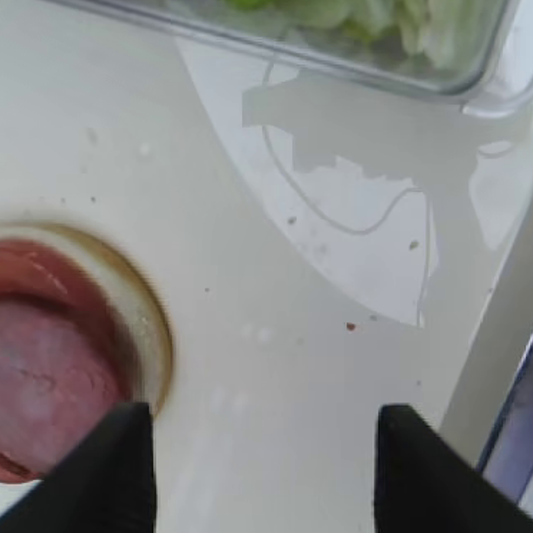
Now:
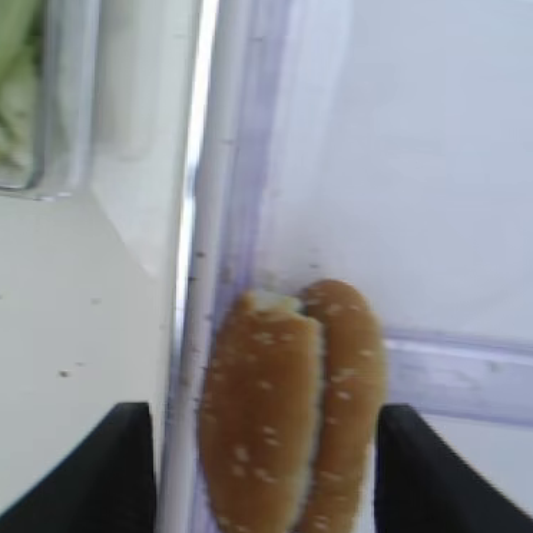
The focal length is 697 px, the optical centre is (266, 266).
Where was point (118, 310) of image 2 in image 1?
[440, 258]
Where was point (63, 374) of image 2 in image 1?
[350, 327]
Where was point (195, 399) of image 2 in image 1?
[508, 380]
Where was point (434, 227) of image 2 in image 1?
out of view
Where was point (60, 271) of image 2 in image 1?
[377, 199]
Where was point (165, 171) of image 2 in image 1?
out of view
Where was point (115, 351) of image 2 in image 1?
[421, 308]
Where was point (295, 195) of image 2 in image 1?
out of view
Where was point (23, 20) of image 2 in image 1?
out of view
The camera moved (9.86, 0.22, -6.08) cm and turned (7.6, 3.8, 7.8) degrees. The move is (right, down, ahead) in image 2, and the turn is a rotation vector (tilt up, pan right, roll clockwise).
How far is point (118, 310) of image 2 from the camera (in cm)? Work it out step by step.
Match in image 1: (440, 258)
Lens distortion: small
Without the rotation = (440, 258) rotated by (-7.6, -3.8, -7.8) degrees = (396, 330)
Parallax in x = 396 - 118 = 278 px
Pixels from centre = 396 - 266 = 130 px
Depth = (focal length * move right - pixels from centre * move ahead) / parallax = (697 * 9.86 - 130 * (-6.08)) / 278 = (6872.42 - (-790.4)) / 278 = 7662.82 / 278 = 27.6 cm
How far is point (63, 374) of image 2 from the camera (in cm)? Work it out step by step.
Match in image 1: (350, 327)
Lens distortion: small
Without the rotation = (350, 327) rotated by (-7.6, -3.8, -7.8) degrees = (319, 412)
Parallax in x = 319 - 63 = 256 px
Pixels from centre = 319 - 266 = 53 px
Depth = (focal length * move right - pixels from centre * move ahead) / parallax = (697 * 9.86 - 53 * (-6.08)) / 256 = (6872.42 - (-322.24)) / 256 = 7194.66 / 256 = 28.1 cm
